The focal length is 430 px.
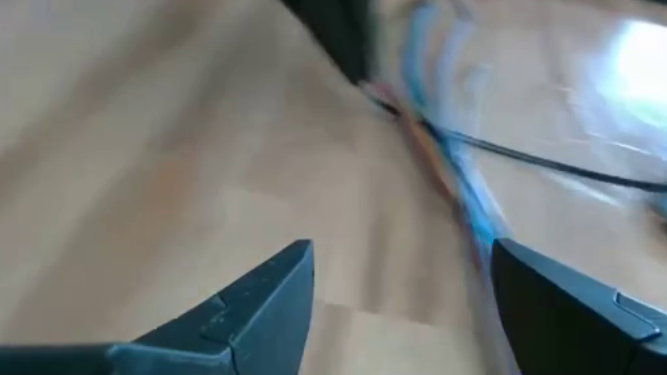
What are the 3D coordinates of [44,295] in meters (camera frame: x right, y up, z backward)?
(-0.090, -0.034, -0.140)

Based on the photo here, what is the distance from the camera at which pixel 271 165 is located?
189mm

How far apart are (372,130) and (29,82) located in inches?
6.18

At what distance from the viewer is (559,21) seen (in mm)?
331

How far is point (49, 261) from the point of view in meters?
0.147

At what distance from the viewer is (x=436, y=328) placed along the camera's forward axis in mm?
149

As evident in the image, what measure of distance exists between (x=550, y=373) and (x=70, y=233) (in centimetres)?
15.4

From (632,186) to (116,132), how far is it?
254mm

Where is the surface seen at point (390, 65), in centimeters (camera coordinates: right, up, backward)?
(3.4, 7.3, -25.2)

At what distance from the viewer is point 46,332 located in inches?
5.23

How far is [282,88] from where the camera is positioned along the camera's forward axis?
22.3 cm

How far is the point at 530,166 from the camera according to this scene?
8.37 inches

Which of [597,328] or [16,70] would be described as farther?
[16,70]

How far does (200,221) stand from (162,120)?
0.059m

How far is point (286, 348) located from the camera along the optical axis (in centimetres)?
8.0

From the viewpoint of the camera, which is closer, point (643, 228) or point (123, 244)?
point (123, 244)

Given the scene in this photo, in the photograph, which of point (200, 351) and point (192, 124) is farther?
point (192, 124)

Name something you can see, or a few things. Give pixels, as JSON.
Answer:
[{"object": "wires", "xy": [453, 180]}]
